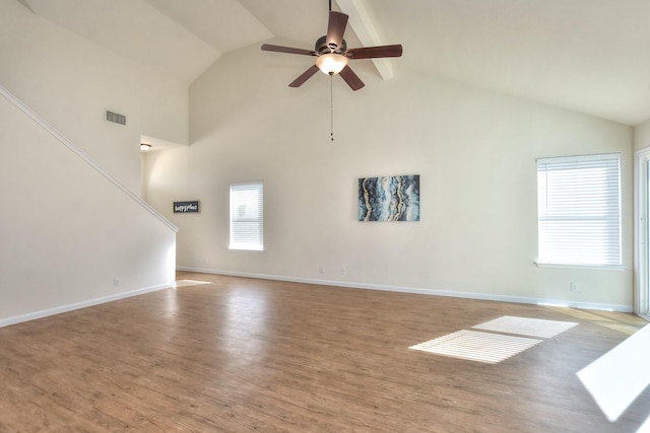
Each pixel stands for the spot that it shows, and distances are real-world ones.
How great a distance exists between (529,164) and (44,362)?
6.18 m

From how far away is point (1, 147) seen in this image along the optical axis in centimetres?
384

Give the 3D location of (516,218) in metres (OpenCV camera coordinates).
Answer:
(2.86, 0.03, 4.77)

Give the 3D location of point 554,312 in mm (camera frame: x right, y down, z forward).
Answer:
(3063, 1290, 4270)

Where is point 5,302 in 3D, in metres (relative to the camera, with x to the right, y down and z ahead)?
(-3.84, 1.04, 3.84)

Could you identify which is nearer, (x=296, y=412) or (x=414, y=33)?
(x=296, y=412)

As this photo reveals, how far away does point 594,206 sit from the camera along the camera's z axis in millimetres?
4379

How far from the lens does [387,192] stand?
220 inches

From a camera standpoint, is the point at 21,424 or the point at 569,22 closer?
the point at 21,424

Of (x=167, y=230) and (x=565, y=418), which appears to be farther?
(x=167, y=230)

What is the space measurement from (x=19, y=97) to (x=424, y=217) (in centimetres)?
689

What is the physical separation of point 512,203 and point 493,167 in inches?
23.9

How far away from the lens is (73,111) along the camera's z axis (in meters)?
5.81

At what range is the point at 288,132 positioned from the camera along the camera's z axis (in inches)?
255

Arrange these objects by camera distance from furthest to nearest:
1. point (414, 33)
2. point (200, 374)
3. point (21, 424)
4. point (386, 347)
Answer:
point (414, 33) → point (386, 347) → point (200, 374) → point (21, 424)

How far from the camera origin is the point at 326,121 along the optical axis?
20.0 ft

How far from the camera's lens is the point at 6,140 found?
388cm

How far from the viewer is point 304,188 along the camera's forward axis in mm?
6324

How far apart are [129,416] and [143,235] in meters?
4.02

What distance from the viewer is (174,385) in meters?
2.46

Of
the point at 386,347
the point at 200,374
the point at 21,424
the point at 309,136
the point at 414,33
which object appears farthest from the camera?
the point at 309,136

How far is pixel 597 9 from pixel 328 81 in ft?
14.0

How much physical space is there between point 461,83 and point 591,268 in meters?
3.26
